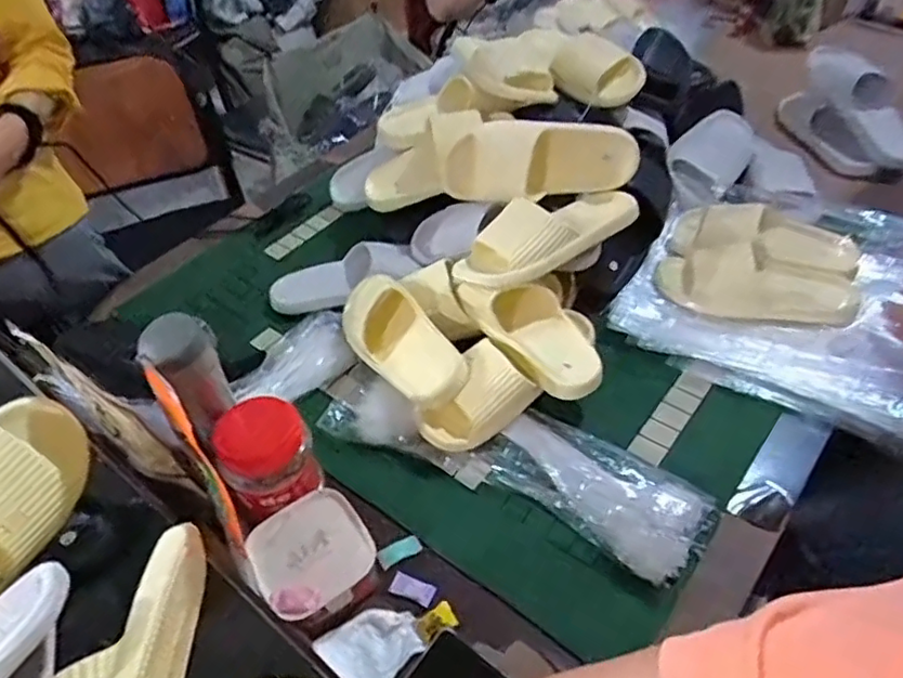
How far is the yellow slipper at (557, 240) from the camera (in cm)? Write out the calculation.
Opposite edges: (459, 281), (613, 191)
Actual size parallel to the image plane ≈ 23.3 cm
Size in pixels = √((613 − 459)² + (281 − 191)²) = 178 px
Focal length ≈ 650 px
Depth = focal length × actual size ÷ size in pixels = 650 × 23.3 ÷ 178 = 85.1 cm
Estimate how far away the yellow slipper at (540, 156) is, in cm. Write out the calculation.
Opposite edges: (444, 165), (639, 155)
Actual size parallel to the image plane ≈ 27.7 cm
Size in pixels = √((639 − 444)² + (165 − 155)²) = 195 px
Depth = focal length × actual size ÷ size in pixels = 650 × 27.7 ÷ 195 = 92.3 cm
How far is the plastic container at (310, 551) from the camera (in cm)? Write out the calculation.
Opposite edges: (259, 594), (364, 524)
Actual size parallel to the image plane ≈ 12.8 cm
Size in pixels = √((364 − 259)² + (594 − 524)²) = 126 px
Depth = focal length × actual size ÷ size in pixels = 650 × 12.8 ÷ 126 = 66.0 cm
